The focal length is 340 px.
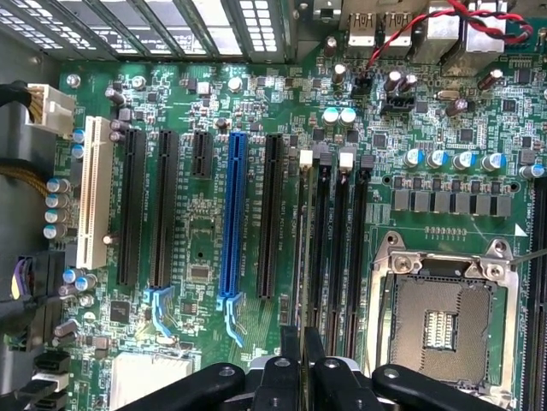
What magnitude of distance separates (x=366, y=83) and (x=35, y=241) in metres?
0.210

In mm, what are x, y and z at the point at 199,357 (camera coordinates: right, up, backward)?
(-43, -86, -196)

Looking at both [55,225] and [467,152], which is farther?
[55,225]

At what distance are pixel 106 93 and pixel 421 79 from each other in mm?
178

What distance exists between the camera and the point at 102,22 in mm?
163

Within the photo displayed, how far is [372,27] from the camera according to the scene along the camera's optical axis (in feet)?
0.562

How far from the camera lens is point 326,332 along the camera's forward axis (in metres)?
0.187

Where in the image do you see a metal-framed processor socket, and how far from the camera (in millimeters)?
(440, 322), 181 millimeters

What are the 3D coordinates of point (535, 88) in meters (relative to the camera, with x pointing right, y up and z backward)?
(0.141, 0.065, -0.178)

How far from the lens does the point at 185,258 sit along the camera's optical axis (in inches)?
7.78

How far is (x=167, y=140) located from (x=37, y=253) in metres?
0.098

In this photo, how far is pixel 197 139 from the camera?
0.189 m

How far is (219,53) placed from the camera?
188mm

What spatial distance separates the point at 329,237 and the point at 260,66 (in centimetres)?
10.6

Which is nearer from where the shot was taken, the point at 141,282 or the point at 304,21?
the point at 304,21

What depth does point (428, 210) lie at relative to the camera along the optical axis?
18.0cm

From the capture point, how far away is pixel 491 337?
0.179 m

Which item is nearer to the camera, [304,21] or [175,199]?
[304,21]
